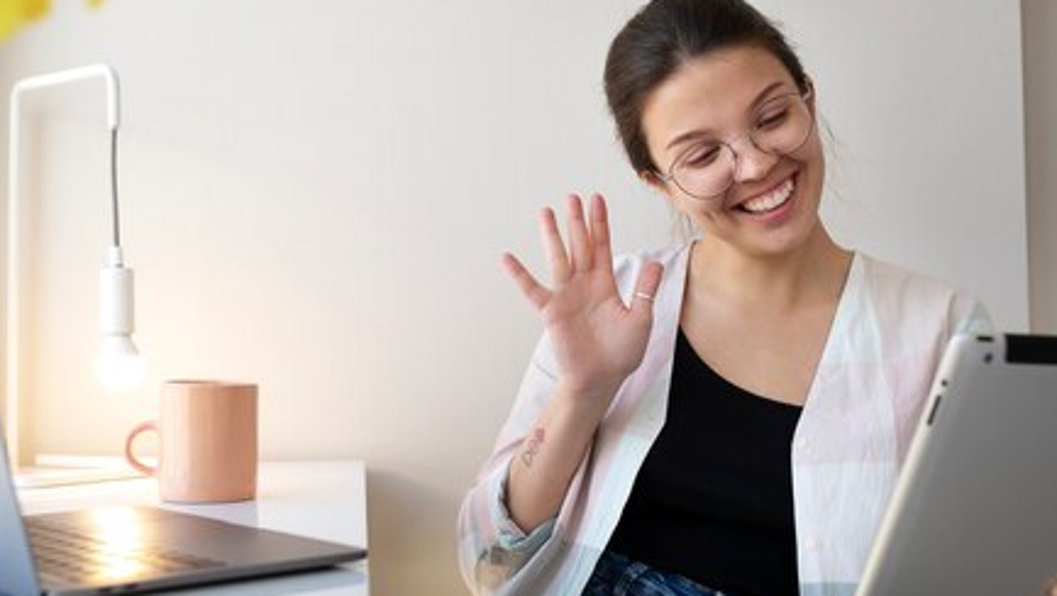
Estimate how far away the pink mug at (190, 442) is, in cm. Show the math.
Endpoints: (123, 447), (258, 446)
Actual size ≈ 13.6 cm
Size in the image = √((258 − 123)² + (447 − 446)²) = 135 px
Focal length ≈ 1380 px
Depth = focal length × actual size ÷ size in the image = 1380 × 13.6 ÷ 135 = 139.0 cm
